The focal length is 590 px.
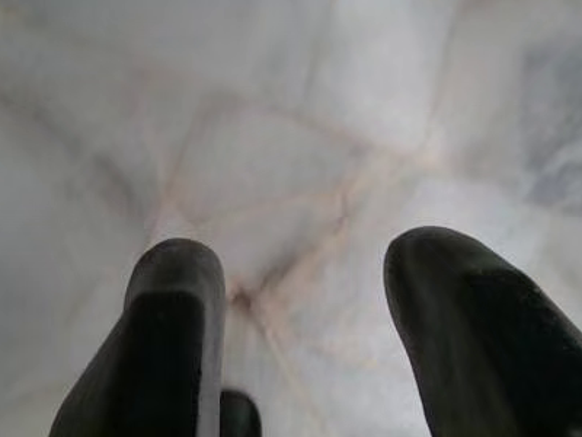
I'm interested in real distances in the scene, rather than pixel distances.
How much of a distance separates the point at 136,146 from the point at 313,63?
0.764 feet

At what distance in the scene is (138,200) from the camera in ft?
2.158

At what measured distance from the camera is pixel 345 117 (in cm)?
69.8

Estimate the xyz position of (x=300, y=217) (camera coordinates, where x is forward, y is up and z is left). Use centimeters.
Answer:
(66.8, 0.1, -0.8)

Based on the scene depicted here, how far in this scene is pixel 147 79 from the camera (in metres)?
0.693

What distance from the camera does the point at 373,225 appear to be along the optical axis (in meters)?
0.673

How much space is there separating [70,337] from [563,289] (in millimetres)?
556

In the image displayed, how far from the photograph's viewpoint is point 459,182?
0.692m

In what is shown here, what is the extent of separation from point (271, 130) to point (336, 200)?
0.367 ft

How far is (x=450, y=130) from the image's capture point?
705 millimetres

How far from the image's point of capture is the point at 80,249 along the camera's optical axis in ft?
2.104

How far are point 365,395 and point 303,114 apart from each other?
327 mm

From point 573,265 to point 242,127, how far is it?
40.9 centimetres

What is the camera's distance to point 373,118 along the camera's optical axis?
2.297 feet

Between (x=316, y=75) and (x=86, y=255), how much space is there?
34.2 cm

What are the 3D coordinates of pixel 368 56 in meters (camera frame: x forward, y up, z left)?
(0.717, 0.193, -0.090)

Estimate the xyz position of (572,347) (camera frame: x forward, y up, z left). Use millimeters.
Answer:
(66, -14, -31)

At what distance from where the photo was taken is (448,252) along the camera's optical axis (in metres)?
0.087
